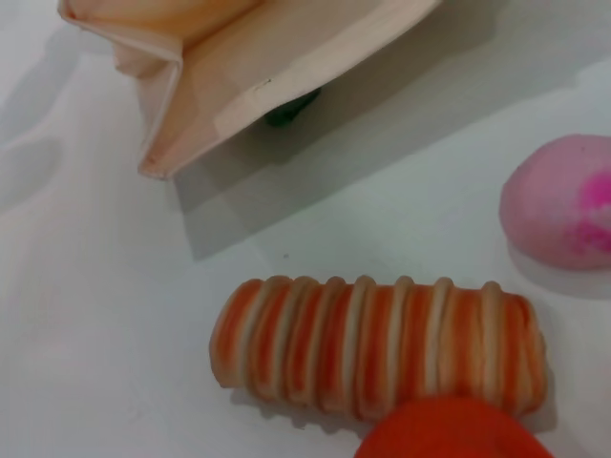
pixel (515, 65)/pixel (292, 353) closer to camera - Pixel (292, 353).
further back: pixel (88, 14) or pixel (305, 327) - Pixel (88, 14).
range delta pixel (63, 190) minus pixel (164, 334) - 0.114 m.
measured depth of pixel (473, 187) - 0.317 m.
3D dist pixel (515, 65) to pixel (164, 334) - 0.274 m.
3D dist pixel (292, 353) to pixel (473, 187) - 0.143 m.
